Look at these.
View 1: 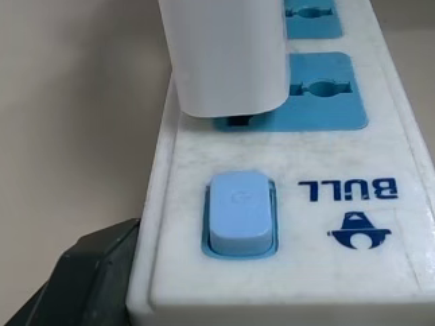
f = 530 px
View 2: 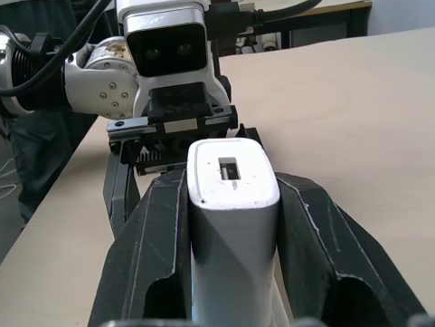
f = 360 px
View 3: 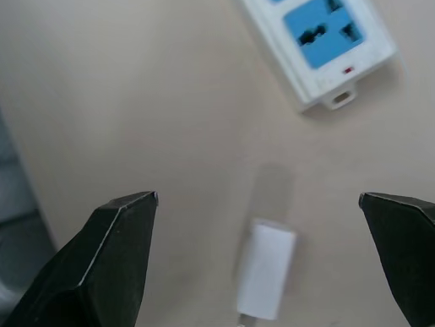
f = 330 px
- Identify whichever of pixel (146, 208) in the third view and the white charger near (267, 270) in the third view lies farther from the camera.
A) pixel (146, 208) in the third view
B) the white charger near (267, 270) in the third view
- B) the white charger near (267, 270) in the third view
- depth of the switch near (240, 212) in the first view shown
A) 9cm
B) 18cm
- A) 9cm
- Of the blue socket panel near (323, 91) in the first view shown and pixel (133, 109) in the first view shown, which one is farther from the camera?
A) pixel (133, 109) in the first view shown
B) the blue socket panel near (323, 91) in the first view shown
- A) pixel (133, 109) in the first view shown
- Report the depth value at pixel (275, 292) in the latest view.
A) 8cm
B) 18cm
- B) 18cm
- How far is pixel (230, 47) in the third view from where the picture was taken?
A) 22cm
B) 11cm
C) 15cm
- A) 22cm
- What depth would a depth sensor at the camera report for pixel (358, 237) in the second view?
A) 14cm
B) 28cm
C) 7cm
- C) 7cm
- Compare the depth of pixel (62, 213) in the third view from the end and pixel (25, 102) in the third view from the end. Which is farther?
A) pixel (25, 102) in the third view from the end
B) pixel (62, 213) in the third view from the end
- A) pixel (25, 102) in the third view from the end
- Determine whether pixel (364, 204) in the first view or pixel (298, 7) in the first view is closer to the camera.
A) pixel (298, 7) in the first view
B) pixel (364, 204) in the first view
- B) pixel (364, 204) in the first view
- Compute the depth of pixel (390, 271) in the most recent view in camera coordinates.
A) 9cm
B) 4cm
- A) 9cm
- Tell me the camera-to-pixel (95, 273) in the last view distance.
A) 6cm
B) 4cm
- A) 6cm
